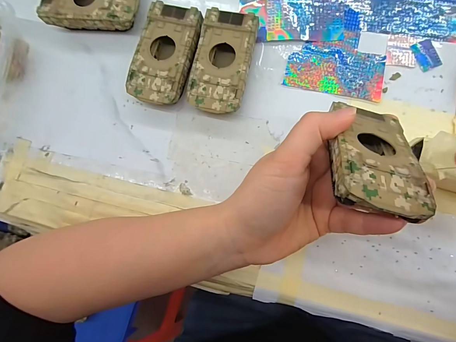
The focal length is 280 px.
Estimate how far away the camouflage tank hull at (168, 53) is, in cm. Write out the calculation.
Endpoints: (178, 6), (148, 103)
Physical span: about 9.9 cm
Span in the image = sqrt((178 - 148)^2 + (103 - 6)^2) = 102 px
Distance = focal length * physical span / span in the image = 280 * 9.9 / 102 = 27.2 cm
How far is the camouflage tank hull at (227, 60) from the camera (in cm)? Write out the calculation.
Endpoints: (233, 11), (208, 112)
Physical span: about 9.9 cm
Span in the image = sqrt((233 - 208)^2 + (112 - 11)^2) = 104 px
Distance = focal length * physical span / span in the image = 280 * 9.9 / 104 = 26.7 cm
